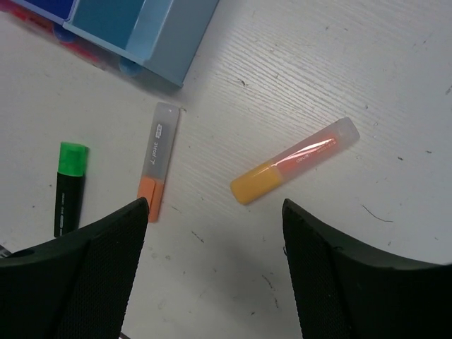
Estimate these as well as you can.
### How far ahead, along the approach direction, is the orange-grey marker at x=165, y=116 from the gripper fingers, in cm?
13 cm.

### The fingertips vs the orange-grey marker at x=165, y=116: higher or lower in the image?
Lower.

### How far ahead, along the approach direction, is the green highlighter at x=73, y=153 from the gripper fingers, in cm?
11 cm.

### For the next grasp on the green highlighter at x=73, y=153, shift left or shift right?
Left!

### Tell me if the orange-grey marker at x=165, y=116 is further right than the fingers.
No.

